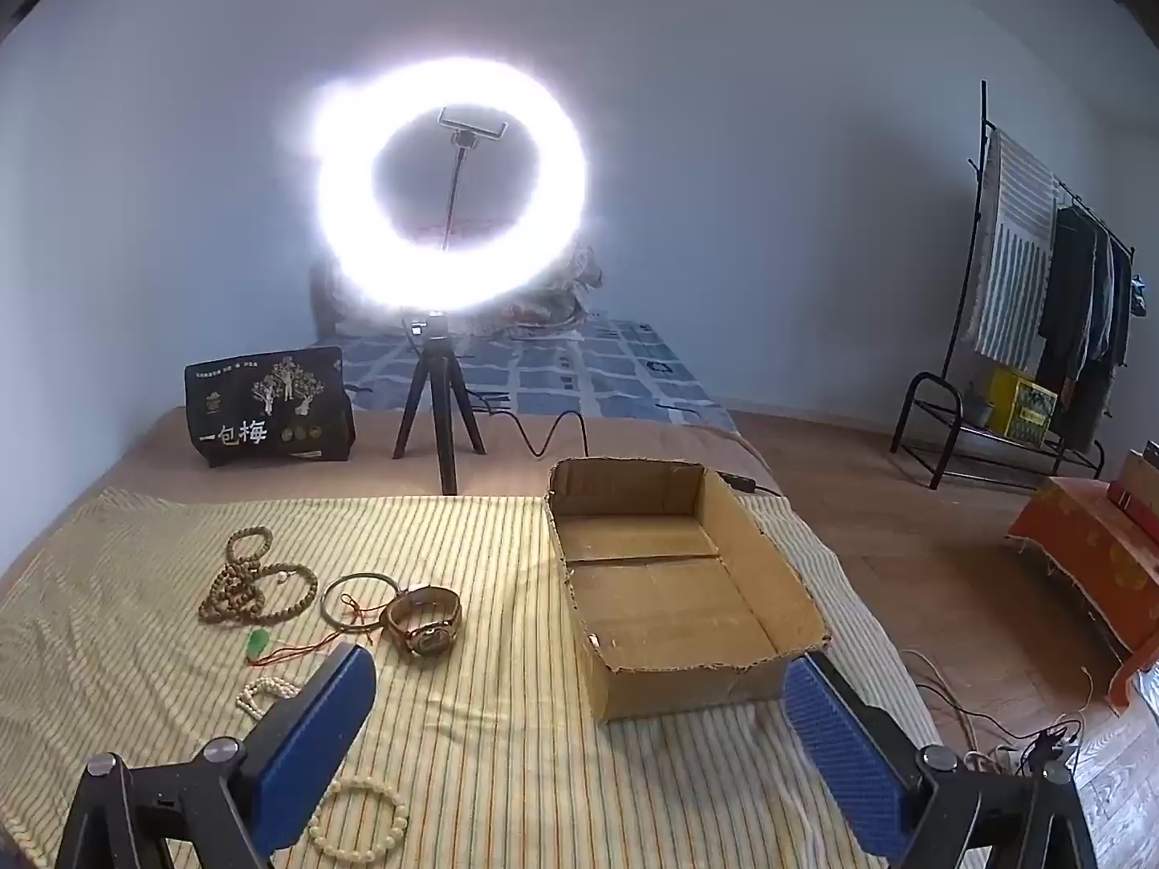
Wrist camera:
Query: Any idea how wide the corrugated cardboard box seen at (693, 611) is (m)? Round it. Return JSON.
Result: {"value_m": 0.18}
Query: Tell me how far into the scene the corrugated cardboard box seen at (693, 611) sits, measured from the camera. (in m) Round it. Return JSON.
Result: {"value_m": 0.40}
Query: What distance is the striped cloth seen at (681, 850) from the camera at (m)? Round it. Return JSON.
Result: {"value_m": 0.23}
